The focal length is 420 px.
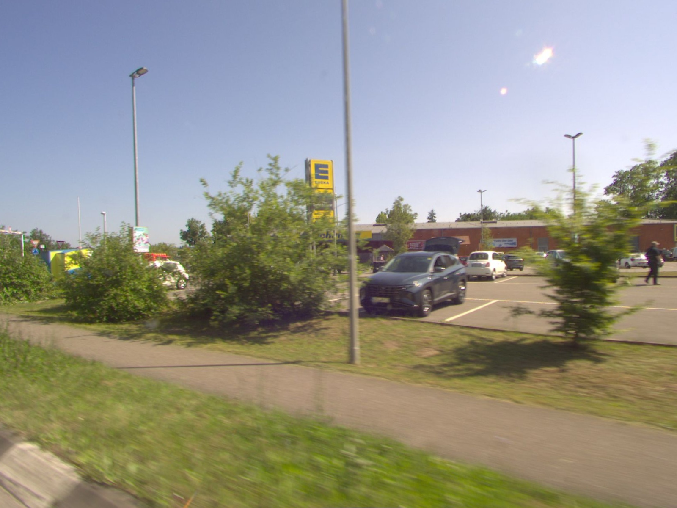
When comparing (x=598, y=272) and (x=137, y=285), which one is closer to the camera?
(x=598, y=272)

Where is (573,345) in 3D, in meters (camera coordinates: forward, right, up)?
(7.18, 4.19, -1.57)

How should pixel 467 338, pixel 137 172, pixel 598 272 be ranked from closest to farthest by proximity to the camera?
pixel 598 272
pixel 467 338
pixel 137 172

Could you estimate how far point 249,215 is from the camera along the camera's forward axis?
35.5ft

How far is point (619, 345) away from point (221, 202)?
28.8 ft

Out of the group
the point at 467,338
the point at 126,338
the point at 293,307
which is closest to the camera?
the point at 467,338

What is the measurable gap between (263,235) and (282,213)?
2.49 ft

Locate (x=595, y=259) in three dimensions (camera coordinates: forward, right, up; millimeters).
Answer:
(6996, 4478, -93)

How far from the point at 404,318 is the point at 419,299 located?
70 centimetres

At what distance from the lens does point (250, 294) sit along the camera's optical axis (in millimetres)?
11520

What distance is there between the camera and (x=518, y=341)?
7.68m

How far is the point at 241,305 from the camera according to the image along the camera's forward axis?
9.69 meters

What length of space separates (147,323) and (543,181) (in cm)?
1099

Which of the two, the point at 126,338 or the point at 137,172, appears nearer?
the point at 126,338

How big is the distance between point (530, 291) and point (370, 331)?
9749 millimetres

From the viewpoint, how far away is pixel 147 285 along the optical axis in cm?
1377

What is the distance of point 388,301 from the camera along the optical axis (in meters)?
10.5

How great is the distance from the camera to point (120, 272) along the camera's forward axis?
44.5 feet

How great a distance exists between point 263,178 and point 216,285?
12.3 ft

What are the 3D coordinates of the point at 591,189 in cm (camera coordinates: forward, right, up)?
(600, 377, 93)

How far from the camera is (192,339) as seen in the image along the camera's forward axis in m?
9.17

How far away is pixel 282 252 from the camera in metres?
9.88

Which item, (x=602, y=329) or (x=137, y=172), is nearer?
(x=602, y=329)
